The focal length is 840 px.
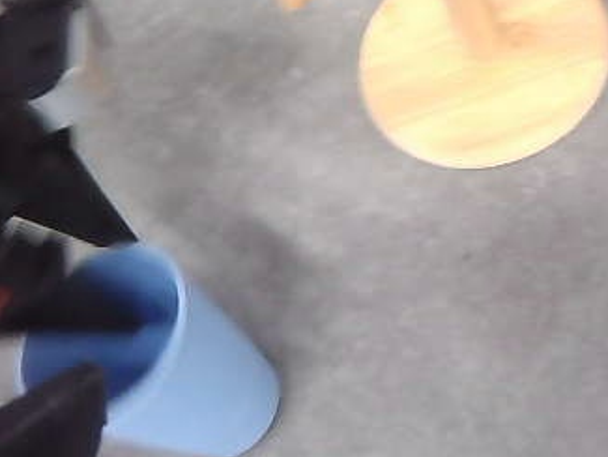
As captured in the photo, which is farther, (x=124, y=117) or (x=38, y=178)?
(x=124, y=117)

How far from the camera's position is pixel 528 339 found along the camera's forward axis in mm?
417

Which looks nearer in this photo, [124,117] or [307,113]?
[307,113]

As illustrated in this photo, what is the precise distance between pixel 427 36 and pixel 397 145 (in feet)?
0.233

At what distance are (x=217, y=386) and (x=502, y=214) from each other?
17.5 centimetres

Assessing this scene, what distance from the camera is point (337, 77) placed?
52.3 cm

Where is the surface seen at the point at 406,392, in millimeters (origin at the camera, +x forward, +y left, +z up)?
(430, -52, -83)

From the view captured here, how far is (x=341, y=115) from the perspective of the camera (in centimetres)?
51.1

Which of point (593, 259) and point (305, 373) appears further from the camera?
point (305, 373)

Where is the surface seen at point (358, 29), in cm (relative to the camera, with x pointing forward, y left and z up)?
(53.2, -3.4, 12.7)

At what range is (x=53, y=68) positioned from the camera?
329 millimetres

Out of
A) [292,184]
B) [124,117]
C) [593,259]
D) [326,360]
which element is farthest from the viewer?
[124,117]

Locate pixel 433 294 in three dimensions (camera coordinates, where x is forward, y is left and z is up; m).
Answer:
(0.445, -0.068, -0.035)

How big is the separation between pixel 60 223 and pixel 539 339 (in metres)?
0.229

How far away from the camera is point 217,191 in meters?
0.521

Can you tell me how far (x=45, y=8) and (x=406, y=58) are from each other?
0.749ft

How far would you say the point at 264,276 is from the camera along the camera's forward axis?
1.597ft

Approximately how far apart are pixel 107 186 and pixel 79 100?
21.0cm

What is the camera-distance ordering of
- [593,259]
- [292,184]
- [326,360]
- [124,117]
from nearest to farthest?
[593,259] < [326,360] < [292,184] < [124,117]

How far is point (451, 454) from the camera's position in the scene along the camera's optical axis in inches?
16.15

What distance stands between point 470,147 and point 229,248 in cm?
15.2

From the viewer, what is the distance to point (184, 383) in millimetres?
354

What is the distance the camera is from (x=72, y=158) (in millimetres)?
362
